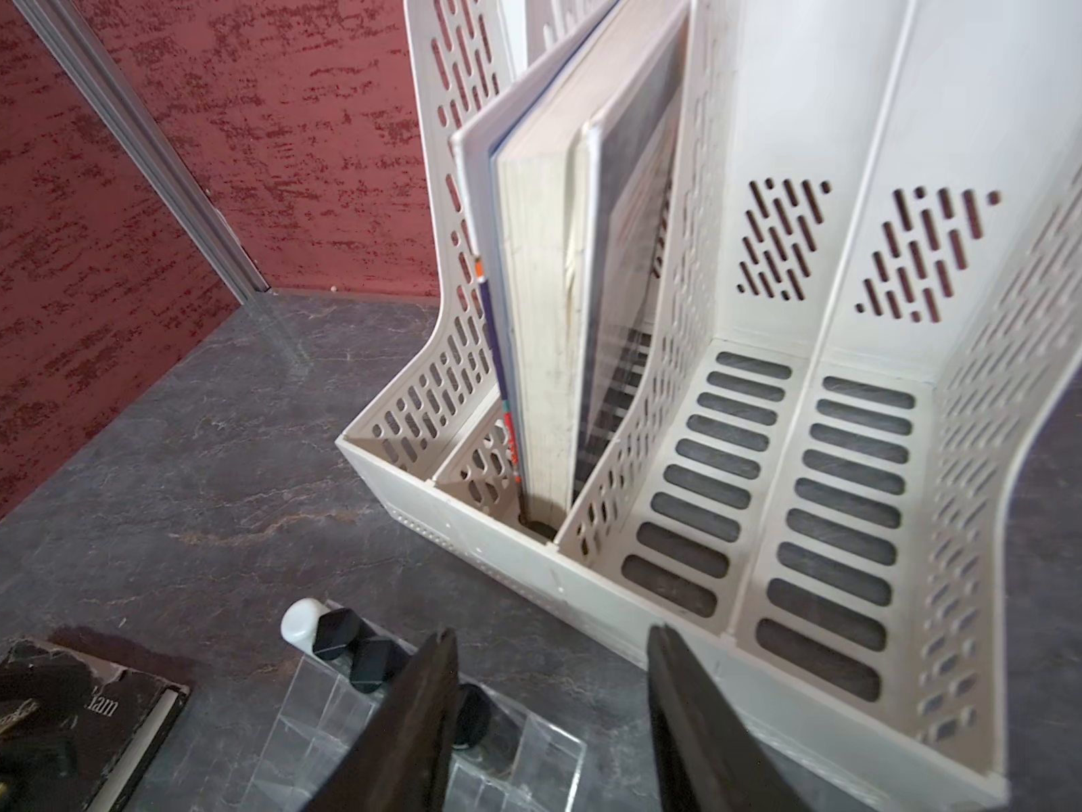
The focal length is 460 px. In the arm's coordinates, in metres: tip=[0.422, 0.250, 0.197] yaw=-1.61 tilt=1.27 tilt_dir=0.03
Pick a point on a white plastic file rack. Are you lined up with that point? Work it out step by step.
White plastic file rack: pixel (939, 162)
Spot straight below the gripper: (628, 794)
Gap right in the picture ≈ 0.209 m
Gap up in the picture ≈ 0.225 m
Picture right, in the arm's axes = (cos(yaw), sin(yaw)) = (cos(-1.61), sin(-1.61)) = (-0.039, -0.999)
Picture up, in the arm's axes = (-sin(yaw), cos(yaw)) = (0.999, -0.039)
Move = gap right × picture right + gap up × picture up = 0.209 × (-0.039, -0.999) + 0.225 × (0.999, -0.039) = (0.217, -0.218) m
Target = tip + move = (0.422, 0.250) + (0.217, -0.218) = (0.639, 0.032) m
Length of the move = √(0.217² + (-0.218)²) = 0.308 m
Lined up (within 0.02 m)? 0.308 ≥ 0.02, so no
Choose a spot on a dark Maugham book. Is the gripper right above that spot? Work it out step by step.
Dark Maugham book: pixel (123, 720)
Spot straight below the gripper: (628, 794)
Gap right in the picture ≈ -0.289 m
Gap up in the picture ≈ 0.033 m
Picture right, in the arm's axes = (cos(yaw), sin(yaw)) = (cos(-1.61), sin(-1.61)) = (-0.039, -0.999)
Picture up, in the arm's axes = (-sin(yaw), cos(yaw)) = (0.999, -0.039)
Move = gap right × picture right + gap up × picture up = -0.289 × (-0.039, -0.999) + 0.033 × (0.999, -0.039) = (0.044, 0.287) m
Target = tip + move = (0.422, 0.250) + (0.044, 0.287) = (0.466, 0.537) m
Length of the move = √(0.044² + 0.287²) = 0.290 m
Lined up (within 0.02 m)? 0.290 ≥ 0.02, so no
